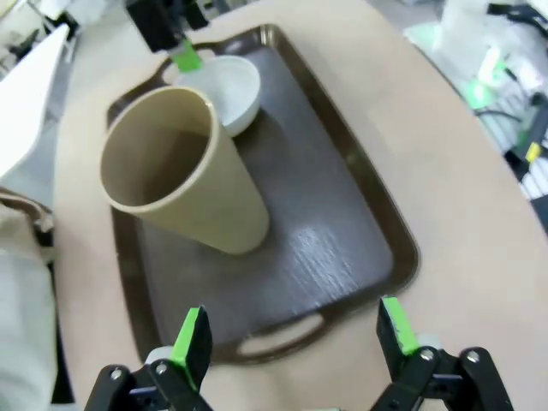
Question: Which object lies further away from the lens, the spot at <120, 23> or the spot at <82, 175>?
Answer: The spot at <120, 23>

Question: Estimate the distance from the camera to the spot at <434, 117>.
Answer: 31.7 cm

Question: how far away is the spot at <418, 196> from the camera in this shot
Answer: 29.1 cm

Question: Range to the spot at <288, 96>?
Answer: 36.8 cm

